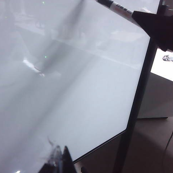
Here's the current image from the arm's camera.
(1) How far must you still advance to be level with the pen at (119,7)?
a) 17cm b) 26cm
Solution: b
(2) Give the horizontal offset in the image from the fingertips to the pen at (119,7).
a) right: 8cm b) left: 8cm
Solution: a
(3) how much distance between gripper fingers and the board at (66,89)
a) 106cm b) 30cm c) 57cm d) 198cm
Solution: b
